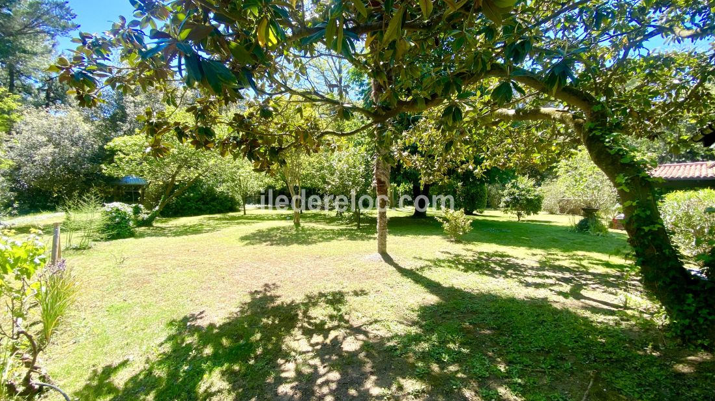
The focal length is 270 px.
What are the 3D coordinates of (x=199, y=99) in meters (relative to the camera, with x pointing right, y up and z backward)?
(-1.94, 1.25, -3.35)

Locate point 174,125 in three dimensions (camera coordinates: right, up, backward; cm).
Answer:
(-225, 92, -333)

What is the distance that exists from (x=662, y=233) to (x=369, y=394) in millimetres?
3125

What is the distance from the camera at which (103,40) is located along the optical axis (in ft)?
7.94

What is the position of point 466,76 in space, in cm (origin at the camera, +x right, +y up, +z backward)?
(114, 130, -284)

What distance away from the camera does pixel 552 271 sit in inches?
240

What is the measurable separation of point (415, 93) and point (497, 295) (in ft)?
11.7

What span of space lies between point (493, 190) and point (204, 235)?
2291 cm

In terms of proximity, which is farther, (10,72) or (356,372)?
(10,72)

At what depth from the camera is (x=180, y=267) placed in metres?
6.32

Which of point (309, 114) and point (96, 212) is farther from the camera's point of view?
point (96, 212)

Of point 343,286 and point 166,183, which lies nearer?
point 343,286

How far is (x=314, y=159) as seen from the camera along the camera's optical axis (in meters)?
13.8

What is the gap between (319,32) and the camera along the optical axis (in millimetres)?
1799

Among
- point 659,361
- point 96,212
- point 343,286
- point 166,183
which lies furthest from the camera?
point 166,183

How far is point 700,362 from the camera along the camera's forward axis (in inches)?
99.5

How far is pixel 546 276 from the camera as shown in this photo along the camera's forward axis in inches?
224

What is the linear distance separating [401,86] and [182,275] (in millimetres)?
5746

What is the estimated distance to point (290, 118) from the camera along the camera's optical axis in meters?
5.30

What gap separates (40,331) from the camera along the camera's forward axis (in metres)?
3.49

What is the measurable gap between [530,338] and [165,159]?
1505 centimetres

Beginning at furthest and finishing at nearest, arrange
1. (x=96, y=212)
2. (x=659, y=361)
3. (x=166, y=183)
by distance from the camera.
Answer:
(x=166, y=183) > (x=96, y=212) > (x=659, y=361)

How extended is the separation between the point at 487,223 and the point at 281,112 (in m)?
13.5
